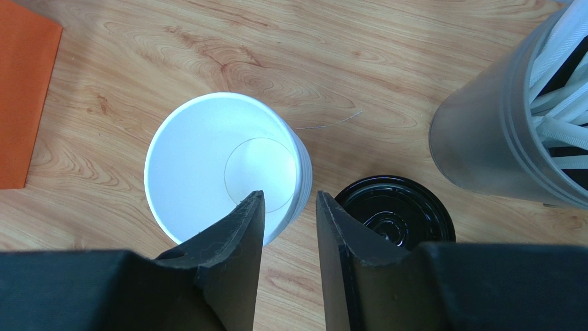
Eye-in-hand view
- What's the depth to point column 530, row 14? I need it in centimeters. Number only.
= 27.3
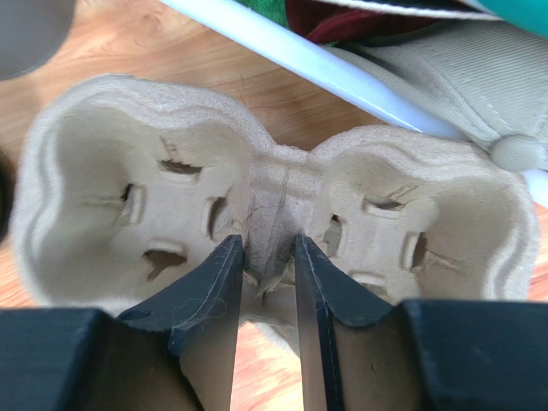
- What's the depth to point column 451, row 210? I need it in centimeters. Number only.
= 17.4
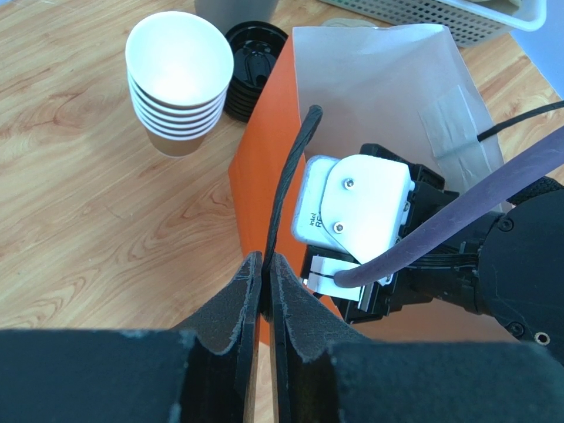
- What's the depth to point column 537, row 312? I need it in centimeters. Number only.
= 13.1
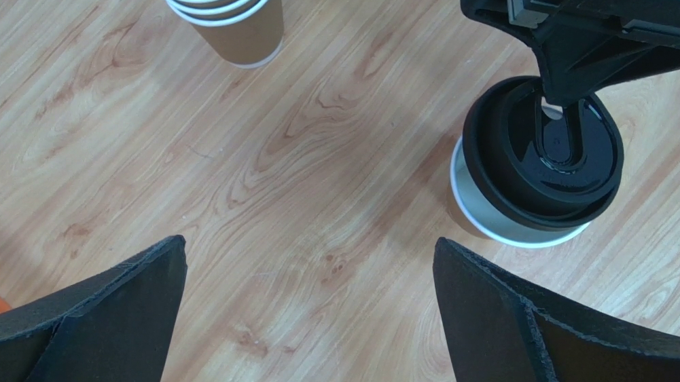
- What's the depth to point column 57, row 213? I need it in centimeters. Number only.
= 37.4
